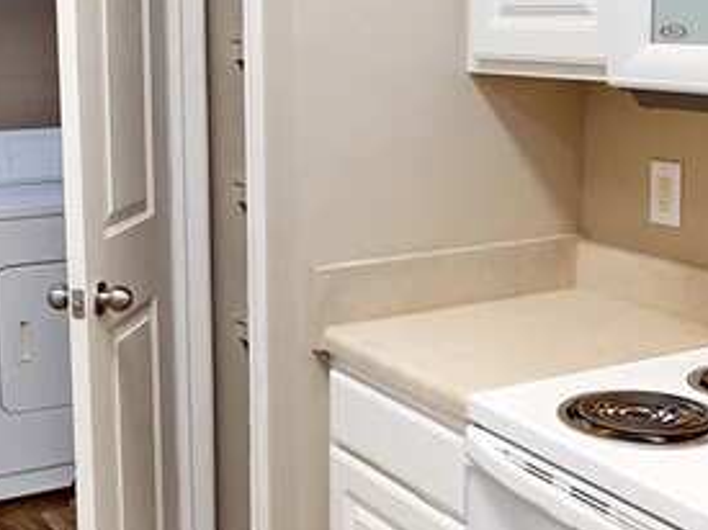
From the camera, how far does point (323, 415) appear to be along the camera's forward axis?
211 cm

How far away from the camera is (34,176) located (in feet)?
12.7

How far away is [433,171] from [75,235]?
67cm

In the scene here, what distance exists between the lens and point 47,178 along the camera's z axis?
3.87 m

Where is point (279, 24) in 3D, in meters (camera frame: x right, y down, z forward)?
(-0.13, -0.41, 1.92)

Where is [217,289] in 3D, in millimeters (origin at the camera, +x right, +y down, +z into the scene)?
(-319, 55, 2732)

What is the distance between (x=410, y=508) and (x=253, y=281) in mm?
500

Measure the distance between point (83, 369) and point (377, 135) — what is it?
702 millimetres

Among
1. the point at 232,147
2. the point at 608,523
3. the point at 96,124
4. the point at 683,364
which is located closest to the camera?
the point at 608,523

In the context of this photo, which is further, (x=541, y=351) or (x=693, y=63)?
(x=541, y=351)

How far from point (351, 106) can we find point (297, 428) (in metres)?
0.60

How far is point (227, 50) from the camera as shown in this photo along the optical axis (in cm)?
262

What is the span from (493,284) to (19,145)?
223 cm

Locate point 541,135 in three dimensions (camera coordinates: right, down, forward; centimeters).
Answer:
(38, -26, 220)

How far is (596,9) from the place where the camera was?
1734 millimetres

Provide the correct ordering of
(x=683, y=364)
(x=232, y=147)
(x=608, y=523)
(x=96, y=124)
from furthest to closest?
(x=232, y=147) → (x=96, y=124) → (x=683, y=364) → (x=608, y=523)

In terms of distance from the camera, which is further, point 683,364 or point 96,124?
point 96,124

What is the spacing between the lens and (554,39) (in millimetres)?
1831

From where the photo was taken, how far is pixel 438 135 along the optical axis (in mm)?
2083

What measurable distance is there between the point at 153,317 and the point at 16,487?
4.17 feet

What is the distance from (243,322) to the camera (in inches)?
109

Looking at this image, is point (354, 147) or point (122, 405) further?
point (122, 405)

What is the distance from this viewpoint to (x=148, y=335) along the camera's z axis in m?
2.49
